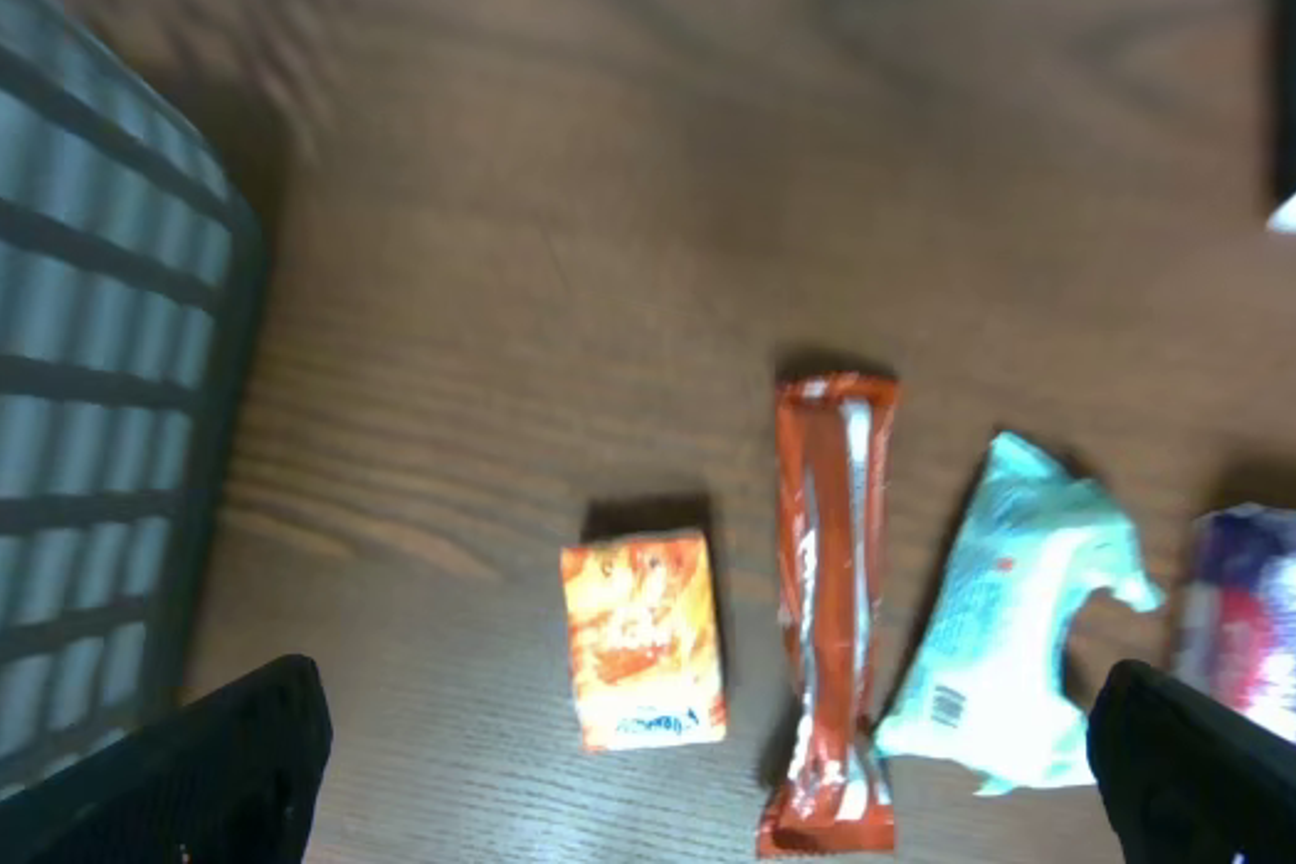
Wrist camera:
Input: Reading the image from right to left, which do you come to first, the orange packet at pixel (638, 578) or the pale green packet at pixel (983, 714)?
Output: the pale green packet
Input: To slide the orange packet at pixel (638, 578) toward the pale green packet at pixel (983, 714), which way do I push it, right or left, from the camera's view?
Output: right
